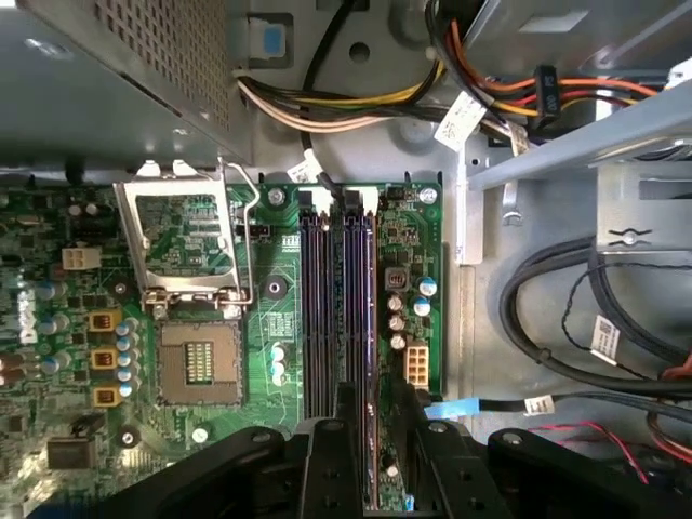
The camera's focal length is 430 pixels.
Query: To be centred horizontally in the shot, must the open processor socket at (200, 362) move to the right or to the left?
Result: right
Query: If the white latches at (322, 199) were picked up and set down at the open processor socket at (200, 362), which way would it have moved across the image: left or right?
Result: left
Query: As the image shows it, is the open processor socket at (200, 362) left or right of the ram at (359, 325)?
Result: left
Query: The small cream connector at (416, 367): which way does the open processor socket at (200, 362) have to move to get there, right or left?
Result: right
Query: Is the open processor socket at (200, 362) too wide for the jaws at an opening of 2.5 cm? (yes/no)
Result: yes
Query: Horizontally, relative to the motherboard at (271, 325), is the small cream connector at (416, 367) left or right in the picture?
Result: right
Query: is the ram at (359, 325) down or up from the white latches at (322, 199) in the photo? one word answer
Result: down
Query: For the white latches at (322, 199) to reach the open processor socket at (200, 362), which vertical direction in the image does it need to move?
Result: down
